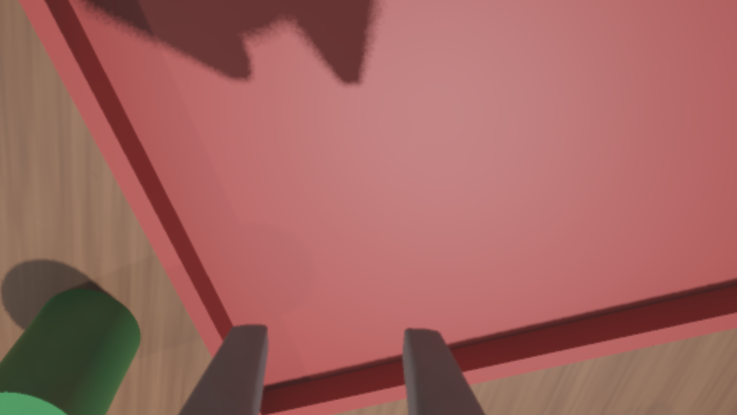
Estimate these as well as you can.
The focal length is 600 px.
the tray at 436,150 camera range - 20.7 cm
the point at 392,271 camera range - 23.0 cm
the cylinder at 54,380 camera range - 19.5 cm
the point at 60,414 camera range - 19.0 cm
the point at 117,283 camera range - 23.5 cm
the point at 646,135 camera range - 20.6 cm
